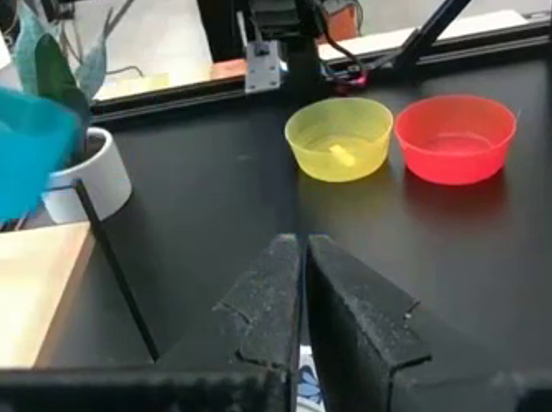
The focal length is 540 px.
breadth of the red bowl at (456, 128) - 11.2 centimeters.
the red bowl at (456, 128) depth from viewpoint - 60.1 centimeters.
